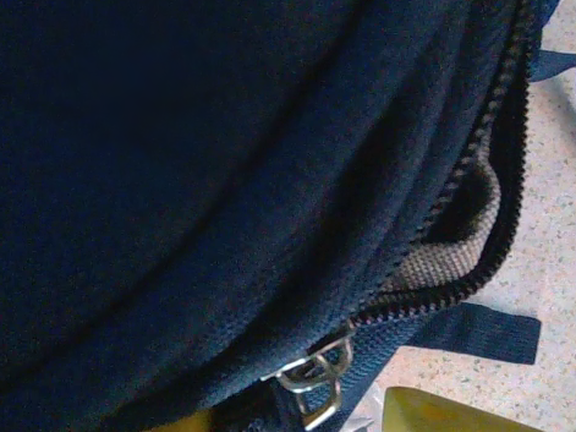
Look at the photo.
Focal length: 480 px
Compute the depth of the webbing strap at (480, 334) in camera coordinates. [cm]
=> about 23.7 centimetres
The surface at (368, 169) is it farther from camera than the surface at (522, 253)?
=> no
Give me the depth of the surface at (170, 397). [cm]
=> about 6.3 centimetres
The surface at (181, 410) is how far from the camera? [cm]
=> about 6.5 centimetres
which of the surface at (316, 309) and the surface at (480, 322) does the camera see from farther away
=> the surface at (480, 322)
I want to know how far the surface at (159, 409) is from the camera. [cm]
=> about 6.3 centimetres
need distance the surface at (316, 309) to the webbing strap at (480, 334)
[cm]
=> about 20.0 centimetres
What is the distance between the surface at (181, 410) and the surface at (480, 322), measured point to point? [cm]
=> about 20.8 centimetres
